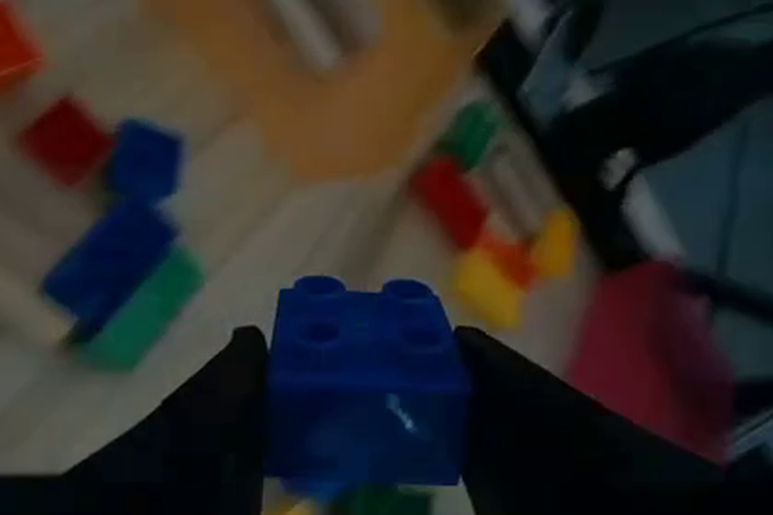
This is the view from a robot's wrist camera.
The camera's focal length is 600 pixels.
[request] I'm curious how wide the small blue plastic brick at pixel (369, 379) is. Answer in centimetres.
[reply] 3.0
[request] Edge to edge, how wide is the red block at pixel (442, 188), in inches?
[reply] 1.4
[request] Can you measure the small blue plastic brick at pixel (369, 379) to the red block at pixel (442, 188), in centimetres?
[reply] 38.4
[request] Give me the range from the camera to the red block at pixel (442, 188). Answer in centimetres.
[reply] 45.5
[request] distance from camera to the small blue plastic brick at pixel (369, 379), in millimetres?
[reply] 88
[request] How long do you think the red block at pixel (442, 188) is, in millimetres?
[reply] 70
